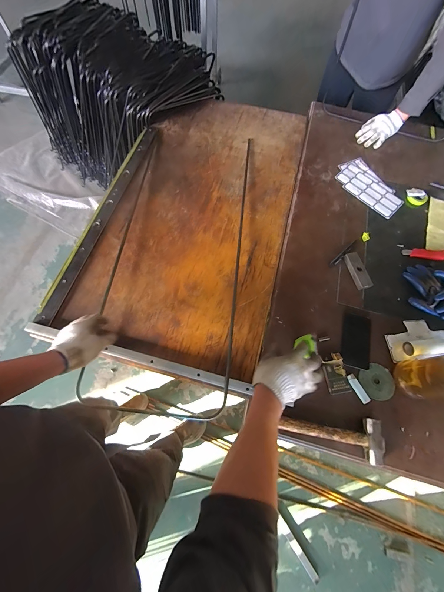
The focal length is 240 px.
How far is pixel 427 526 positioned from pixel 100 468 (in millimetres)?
1711

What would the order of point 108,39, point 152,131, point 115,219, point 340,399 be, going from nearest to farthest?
point 340,399
point 115,219
point 152,131
point 108,39

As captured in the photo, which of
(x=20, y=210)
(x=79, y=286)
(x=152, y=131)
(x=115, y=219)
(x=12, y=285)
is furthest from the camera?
(x=20, y=210)

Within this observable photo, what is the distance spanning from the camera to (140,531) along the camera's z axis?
0.515 meters

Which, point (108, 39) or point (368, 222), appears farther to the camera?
point (108, 39)

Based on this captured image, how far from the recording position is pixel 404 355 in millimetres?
678

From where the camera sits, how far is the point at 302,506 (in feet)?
3.857

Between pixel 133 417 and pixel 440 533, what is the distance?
1.610 metres

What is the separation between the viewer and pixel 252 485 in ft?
1.154

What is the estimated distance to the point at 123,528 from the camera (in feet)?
0.817

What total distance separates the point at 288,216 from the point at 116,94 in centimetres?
89.6

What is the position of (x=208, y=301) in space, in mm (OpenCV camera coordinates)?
(-41, 16, 732)

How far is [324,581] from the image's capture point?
3.538ft

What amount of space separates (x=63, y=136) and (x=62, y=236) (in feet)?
2.381

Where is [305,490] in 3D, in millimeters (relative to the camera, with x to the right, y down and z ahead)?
(413, 960, 1186)

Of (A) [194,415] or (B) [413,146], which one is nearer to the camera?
(B) [413,146]

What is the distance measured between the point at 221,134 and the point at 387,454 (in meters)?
1.216

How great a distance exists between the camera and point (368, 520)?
1158mm

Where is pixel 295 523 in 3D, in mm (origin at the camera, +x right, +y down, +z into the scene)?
(348, 1076, 1138)

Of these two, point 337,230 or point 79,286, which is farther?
point 337,230

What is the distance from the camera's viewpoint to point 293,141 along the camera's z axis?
0.996 metres

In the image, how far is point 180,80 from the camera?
0.974 metres

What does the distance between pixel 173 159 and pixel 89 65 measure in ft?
2.126
